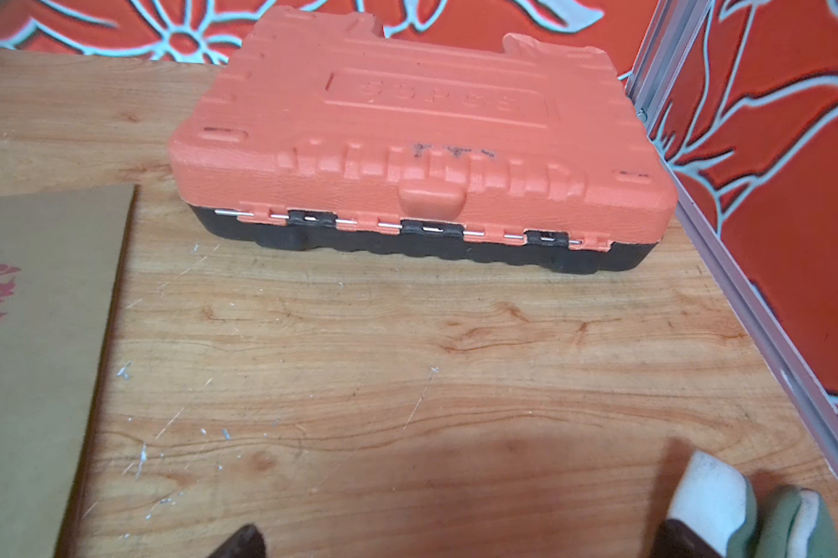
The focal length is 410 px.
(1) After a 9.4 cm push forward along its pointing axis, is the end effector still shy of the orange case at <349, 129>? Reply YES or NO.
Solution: YES
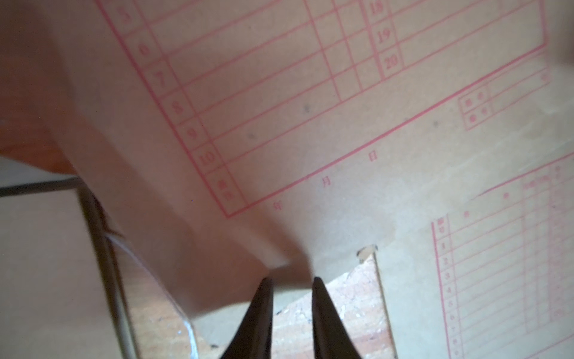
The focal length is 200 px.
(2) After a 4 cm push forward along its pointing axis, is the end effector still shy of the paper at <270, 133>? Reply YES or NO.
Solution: NO
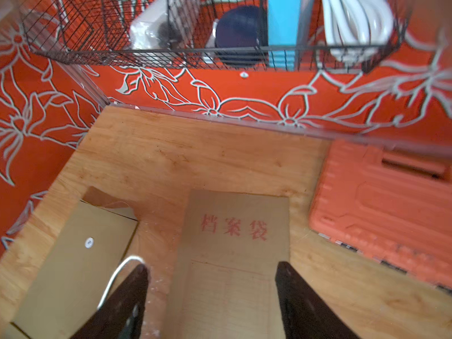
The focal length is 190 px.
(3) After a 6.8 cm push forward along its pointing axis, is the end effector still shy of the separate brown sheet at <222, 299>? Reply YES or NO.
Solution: YES
